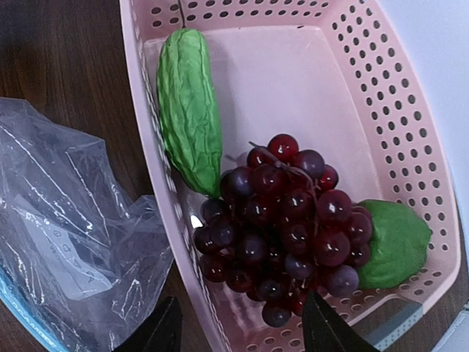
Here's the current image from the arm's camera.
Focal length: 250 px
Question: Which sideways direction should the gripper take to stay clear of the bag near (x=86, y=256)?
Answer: Right.

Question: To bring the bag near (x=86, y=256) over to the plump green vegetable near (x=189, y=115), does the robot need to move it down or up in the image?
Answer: Up.

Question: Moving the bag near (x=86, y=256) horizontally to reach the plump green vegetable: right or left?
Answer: Right.

